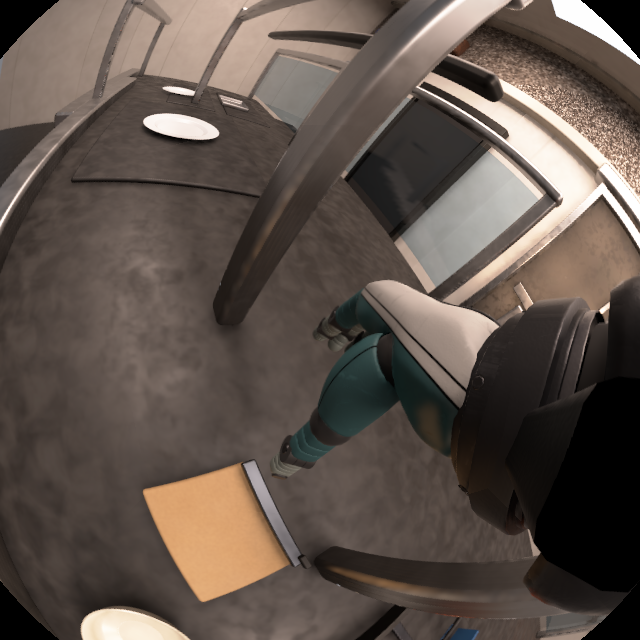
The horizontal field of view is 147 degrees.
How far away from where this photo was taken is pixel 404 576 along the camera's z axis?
0.142 metres

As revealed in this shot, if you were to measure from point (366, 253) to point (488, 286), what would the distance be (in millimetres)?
1412

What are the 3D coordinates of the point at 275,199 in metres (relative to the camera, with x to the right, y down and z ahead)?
(-0.044, -0.118, 0.221)

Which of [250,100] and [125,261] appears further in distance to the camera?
[250,100]

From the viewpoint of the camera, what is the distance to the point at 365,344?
9.3 centimetres

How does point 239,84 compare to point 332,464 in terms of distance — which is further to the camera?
point 239,84

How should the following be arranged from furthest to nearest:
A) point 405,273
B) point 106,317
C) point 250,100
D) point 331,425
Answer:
point 250,100 → point 405,273 → point 106,317 → point 331,425

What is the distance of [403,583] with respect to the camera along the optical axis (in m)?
0.132

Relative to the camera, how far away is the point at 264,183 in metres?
0.696

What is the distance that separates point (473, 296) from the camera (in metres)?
1.739

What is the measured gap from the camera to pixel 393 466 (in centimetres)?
41.3

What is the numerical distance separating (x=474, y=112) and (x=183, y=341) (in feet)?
8.955

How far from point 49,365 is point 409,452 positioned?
651 millimetres

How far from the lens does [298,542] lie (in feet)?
0.824

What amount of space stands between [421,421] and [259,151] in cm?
114.8

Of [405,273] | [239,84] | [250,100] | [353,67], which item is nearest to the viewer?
[353,67]

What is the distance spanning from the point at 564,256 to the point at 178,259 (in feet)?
7.278

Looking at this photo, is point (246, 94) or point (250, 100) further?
point (246, 94)

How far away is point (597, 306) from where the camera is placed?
972 millimetres

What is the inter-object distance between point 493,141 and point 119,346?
1.150m

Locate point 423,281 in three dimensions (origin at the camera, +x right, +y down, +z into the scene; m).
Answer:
(0.979, -0.364, 2.197)

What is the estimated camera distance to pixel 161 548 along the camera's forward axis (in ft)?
0.524

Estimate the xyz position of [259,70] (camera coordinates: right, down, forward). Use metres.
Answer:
(-0.862, -3.554, 2.187)
